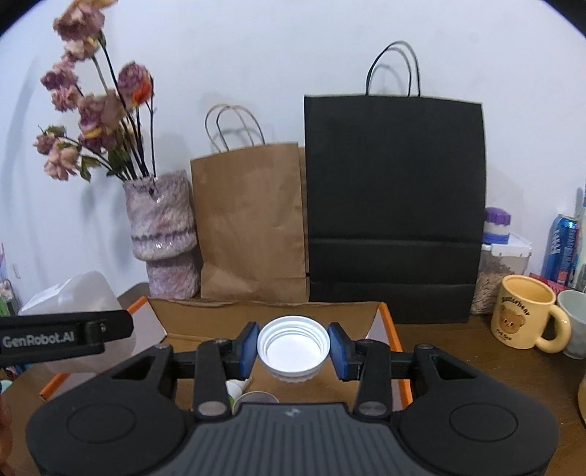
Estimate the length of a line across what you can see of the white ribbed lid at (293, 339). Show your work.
Real size ≈ 3.2 cm
Endpoints: (293, 315), (293, 382)
Size in the image = 382 - 315 = 67 px
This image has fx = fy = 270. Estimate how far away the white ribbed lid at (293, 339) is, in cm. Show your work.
Distance from the camera = focal length * real size / size in the image = 270 * 3.2 / 67 = 12.9 cm
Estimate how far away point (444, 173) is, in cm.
30.3
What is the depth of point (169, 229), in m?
0.43
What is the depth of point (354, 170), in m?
0.33
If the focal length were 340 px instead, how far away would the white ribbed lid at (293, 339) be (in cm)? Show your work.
Distance from the camera = focal length * real size / size in the image = 340 * 3.2 / 67 = 16.2 cm
